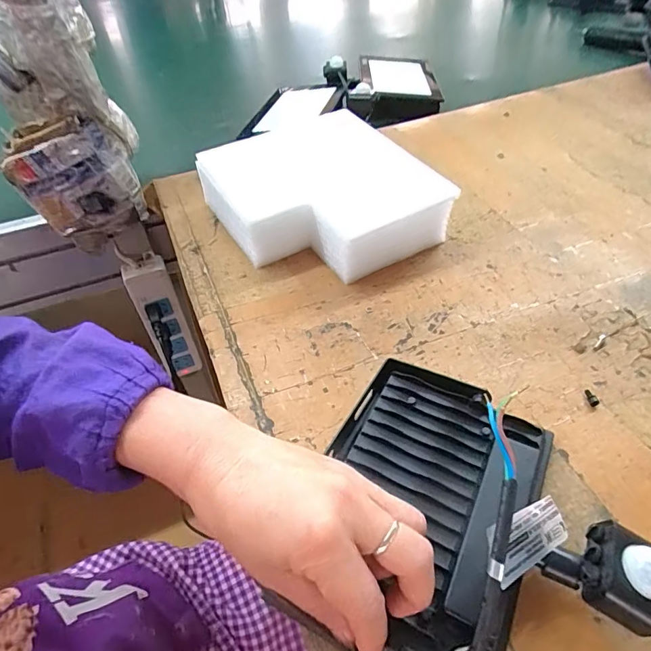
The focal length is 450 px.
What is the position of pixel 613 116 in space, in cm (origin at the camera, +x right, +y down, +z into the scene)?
(43.2, -31.4, 67.1)

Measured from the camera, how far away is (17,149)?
0.469 meters

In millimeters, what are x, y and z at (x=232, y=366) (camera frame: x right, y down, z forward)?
(-78, 34, 376)

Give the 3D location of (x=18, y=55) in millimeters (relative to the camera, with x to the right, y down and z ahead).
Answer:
(-284, -250, 414)

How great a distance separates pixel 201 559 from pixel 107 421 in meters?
0.253

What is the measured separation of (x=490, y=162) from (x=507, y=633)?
52.7 cm

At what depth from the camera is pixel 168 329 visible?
0.682 metres

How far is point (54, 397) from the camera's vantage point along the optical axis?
238mm

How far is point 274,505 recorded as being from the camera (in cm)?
20.7

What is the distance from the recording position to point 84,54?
1.533ft

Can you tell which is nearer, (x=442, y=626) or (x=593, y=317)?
(x=442, y=626)

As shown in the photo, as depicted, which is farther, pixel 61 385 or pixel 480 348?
pixel 480 348

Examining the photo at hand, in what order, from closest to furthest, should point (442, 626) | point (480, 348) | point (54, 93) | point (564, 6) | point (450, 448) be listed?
point (442, 626)
point (450, 448)
point (480, 348)
point (54, 93)
point (564, 6)

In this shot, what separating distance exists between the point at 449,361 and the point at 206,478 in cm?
23.0

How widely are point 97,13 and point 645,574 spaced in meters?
1.765

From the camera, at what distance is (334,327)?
399 millimetres

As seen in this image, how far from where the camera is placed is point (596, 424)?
33.3 centimetres

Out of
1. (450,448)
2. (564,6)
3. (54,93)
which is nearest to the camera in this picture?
(450,448)

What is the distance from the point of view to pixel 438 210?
43.9cm

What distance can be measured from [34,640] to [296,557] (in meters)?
0.260

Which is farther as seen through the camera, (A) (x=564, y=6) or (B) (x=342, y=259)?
(A) (x=564, y=6)

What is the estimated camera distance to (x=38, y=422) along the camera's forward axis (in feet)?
0.783

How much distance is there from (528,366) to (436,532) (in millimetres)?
172
